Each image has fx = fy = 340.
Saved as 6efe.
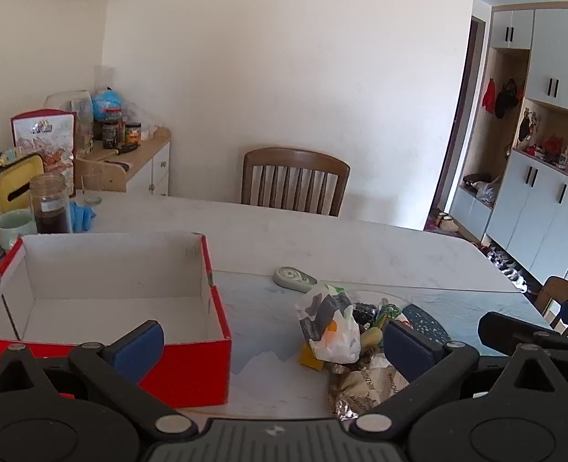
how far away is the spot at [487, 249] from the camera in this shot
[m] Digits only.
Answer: 2.57
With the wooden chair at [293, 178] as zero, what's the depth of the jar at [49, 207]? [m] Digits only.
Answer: -1.05
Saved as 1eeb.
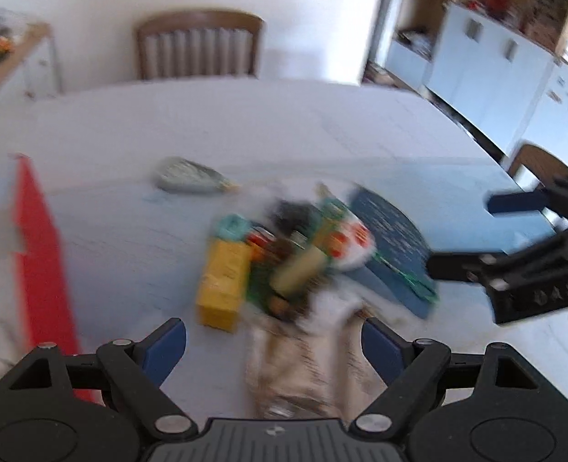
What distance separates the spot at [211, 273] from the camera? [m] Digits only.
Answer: 0.27
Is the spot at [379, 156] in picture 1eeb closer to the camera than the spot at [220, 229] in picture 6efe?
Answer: yes
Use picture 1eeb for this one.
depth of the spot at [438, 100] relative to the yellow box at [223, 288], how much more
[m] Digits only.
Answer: 2.14
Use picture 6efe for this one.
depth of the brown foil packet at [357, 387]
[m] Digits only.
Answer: 0.34
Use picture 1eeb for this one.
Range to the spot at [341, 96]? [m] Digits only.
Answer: 0.62
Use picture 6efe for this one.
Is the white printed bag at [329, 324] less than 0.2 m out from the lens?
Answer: no
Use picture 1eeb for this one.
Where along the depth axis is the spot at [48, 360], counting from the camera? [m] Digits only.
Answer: 0.07
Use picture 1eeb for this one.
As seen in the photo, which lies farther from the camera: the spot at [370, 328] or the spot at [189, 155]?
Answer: spot at [189, 155]
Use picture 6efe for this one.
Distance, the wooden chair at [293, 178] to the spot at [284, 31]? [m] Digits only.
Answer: 0.62
